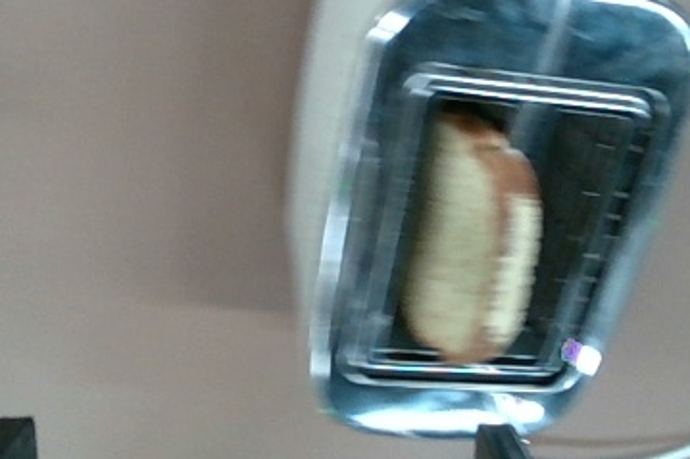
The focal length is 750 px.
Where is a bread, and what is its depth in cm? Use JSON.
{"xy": [471, 237], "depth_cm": 31.4}
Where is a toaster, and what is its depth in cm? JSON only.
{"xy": [592, 50], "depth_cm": 30.5}
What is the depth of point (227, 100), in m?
0.490
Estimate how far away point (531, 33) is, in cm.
29.9
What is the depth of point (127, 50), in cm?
47.0
